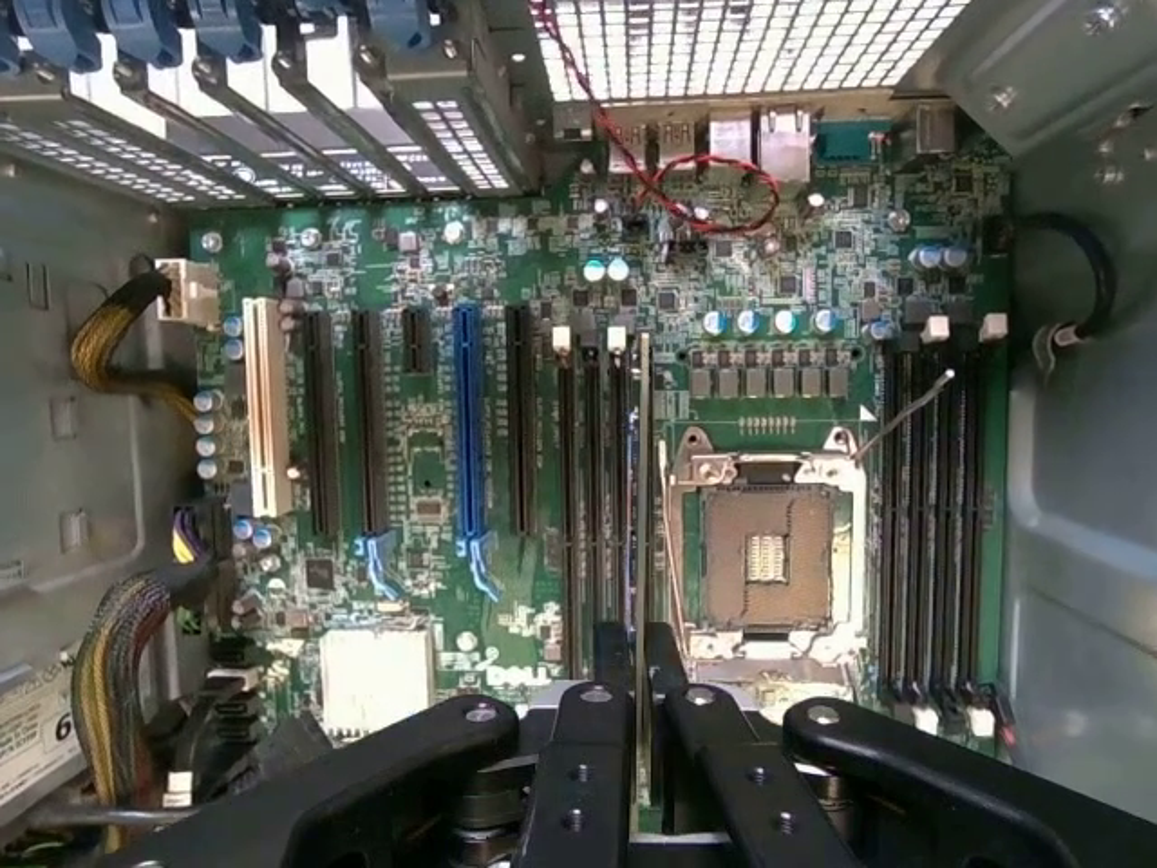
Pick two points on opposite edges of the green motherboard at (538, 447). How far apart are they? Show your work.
Physical span ≈ 31.6 cm
Edge pixels: (200, 469), (1003, 419)
Span in the image = √((1003 - 200)² + (469 - 419)²) = 805 px
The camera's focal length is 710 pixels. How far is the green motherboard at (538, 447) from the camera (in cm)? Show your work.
Distance from the camera = focal length × physical span / span in the image = 710 × 31.6 / 805 = 27.9 cm
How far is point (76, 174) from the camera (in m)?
0.23
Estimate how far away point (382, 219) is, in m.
0.28
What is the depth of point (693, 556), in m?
0.28
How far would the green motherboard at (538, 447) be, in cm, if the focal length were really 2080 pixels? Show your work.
Distance from the camera = focal length × physical span / span in the image = 2080 × 31.6 / 805 = 81.6 cm
